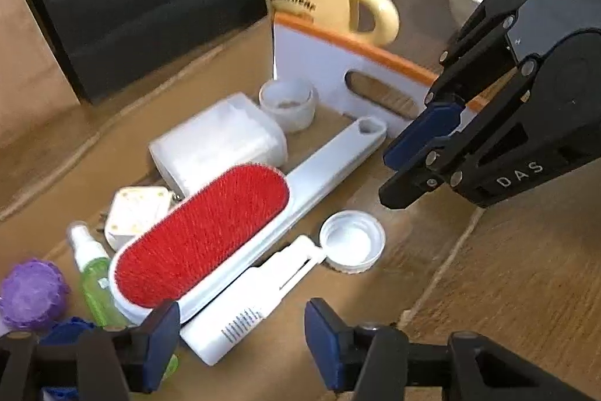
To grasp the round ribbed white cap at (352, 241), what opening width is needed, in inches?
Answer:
1.7 in
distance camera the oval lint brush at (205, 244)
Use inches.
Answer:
9.5 in
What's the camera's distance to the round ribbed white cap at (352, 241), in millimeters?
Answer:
269 mm
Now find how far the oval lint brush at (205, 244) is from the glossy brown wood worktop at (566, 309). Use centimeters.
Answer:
24.0 cm
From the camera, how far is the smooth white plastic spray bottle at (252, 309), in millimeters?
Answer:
237 mm
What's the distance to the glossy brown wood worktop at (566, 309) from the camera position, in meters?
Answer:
0.223 m
